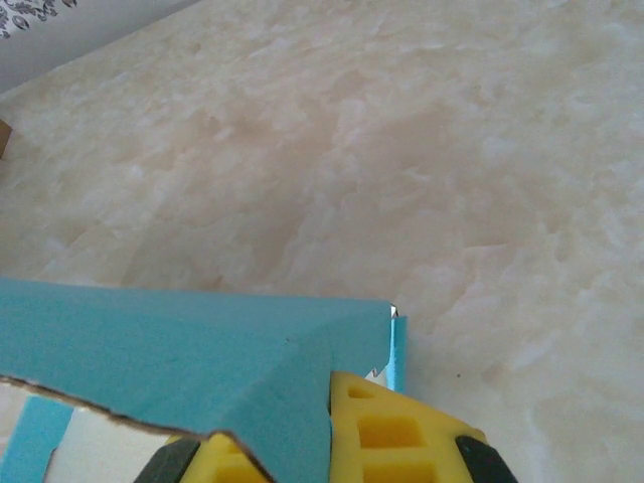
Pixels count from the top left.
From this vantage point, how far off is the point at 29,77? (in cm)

Approximately 46.9 centimetres.

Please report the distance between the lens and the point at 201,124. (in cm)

It's roughly 32.9 centimetres from the lens.

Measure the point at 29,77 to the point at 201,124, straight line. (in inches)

Close to 11.9 inches.

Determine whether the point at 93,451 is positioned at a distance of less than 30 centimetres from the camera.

yep

